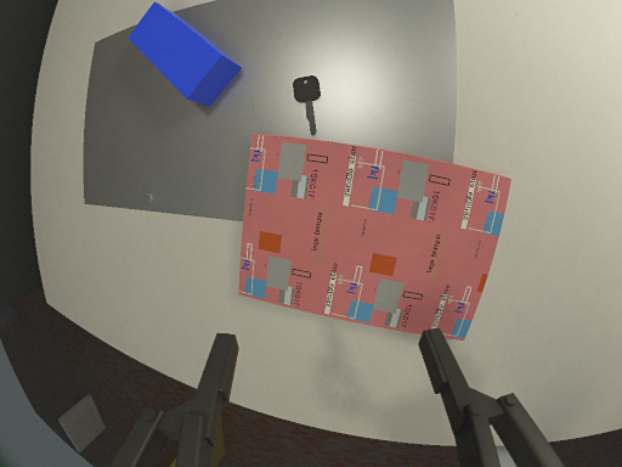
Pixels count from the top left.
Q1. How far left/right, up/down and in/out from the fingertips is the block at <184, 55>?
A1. 4.8 inches to the left, 5.1 inches up and 7.8 inches forward.

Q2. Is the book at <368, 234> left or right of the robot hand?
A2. Right.

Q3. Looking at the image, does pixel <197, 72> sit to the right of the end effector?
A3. No.

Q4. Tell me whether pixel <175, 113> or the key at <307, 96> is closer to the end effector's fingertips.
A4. The key at <307, 96>.

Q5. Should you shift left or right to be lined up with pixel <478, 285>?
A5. Right.

